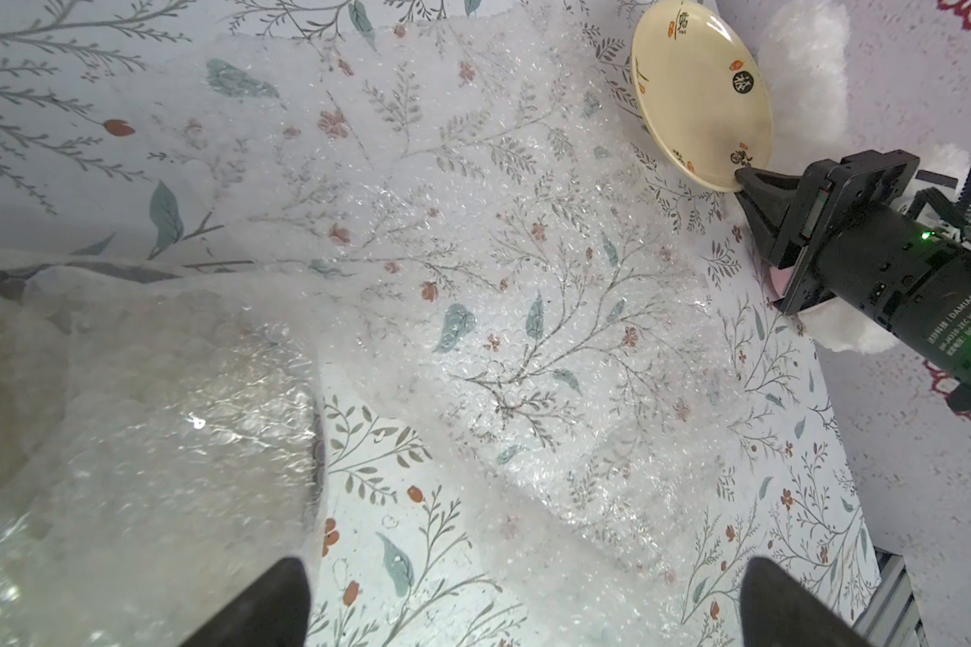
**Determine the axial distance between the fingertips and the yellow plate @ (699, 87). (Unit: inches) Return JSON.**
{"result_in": 14.7}

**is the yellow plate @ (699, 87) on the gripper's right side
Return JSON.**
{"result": true}

